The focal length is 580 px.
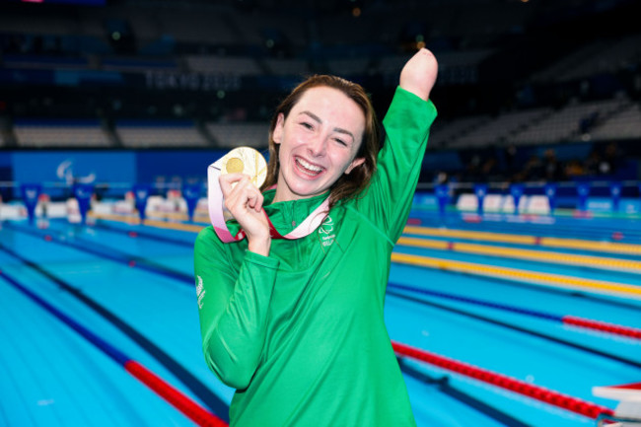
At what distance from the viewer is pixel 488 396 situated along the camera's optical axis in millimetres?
2977

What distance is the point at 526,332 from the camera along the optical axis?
4.16m

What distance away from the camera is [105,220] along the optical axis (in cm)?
1417

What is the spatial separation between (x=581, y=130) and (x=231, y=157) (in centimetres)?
2078

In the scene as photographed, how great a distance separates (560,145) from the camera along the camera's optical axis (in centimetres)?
1941

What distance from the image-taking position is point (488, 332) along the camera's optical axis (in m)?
4.18

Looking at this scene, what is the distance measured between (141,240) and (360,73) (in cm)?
2012

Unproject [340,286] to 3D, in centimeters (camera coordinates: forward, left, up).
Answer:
(117, -4, -15)

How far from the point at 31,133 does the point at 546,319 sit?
23.8 m

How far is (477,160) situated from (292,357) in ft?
68.3

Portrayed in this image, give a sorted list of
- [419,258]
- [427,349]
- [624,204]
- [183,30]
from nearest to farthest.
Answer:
[427,349] < [419,258] < [624,204] < [183,30]

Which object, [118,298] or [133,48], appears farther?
[133,48]

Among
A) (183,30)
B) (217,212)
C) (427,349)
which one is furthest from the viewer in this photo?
(183,30)

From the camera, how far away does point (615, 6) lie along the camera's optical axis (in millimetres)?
21750

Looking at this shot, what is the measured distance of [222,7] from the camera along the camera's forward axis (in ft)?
99.1

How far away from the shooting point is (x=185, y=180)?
976 inches

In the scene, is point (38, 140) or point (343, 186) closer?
point (343, 186)

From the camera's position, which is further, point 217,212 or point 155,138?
point 155,138

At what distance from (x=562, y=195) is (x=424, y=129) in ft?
52.8

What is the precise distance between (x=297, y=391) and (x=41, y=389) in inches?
103

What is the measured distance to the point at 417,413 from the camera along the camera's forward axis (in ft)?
9.18

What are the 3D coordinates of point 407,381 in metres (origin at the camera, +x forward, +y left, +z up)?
(3.23, -0.49, -0.93)

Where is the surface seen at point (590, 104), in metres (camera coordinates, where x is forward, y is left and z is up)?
(21.22, -9.85, 4.00)
